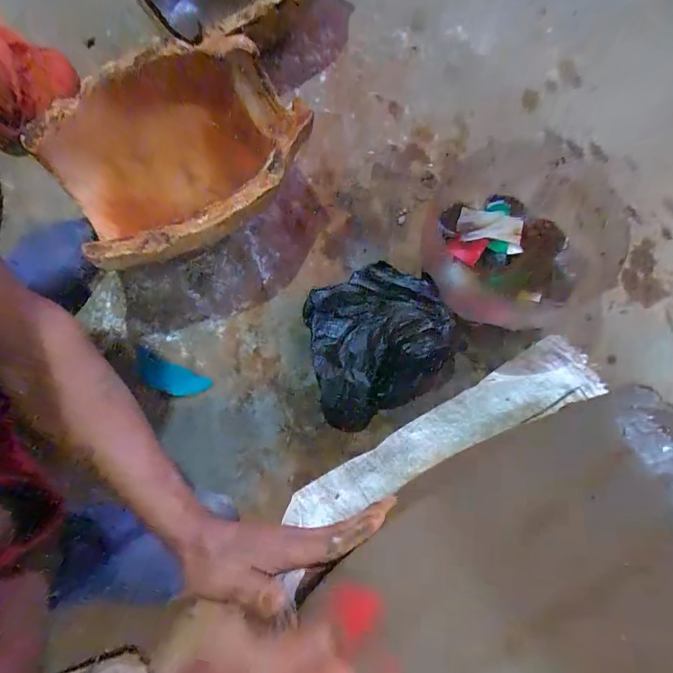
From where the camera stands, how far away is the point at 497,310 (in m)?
0.575

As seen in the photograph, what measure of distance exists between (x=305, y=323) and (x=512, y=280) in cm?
31.1

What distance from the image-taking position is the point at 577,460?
0.370m

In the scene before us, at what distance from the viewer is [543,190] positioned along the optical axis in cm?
58.9

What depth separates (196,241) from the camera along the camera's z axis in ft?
1.932

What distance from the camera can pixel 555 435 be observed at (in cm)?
38.2

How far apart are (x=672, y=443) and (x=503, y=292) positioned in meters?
0.290

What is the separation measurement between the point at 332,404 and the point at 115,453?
0.269m

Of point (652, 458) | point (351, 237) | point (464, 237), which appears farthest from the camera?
point (351, 237)

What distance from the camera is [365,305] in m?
0.552

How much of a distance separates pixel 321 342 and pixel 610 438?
0.339m

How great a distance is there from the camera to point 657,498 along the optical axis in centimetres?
34.1

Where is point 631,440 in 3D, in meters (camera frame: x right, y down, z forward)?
(0.265, 0.093, 0.351)

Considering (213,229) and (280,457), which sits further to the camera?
(213,229)

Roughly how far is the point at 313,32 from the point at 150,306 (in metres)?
0.507

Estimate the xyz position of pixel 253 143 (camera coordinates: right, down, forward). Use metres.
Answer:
(-0.126, -0.293, 0.595)

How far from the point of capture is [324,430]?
534 mm

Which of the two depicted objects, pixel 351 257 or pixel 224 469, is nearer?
pixel 224 469

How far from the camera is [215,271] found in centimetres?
59.6

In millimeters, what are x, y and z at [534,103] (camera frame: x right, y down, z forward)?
(328, -385, 647)

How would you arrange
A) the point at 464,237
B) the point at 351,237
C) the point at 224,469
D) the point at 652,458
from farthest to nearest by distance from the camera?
the point at 351,237 > the point at 464,237 > the point at 224,469 > the point at 652,458

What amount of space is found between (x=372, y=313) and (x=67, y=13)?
799 mm

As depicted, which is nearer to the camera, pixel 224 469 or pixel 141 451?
pixel 141 451
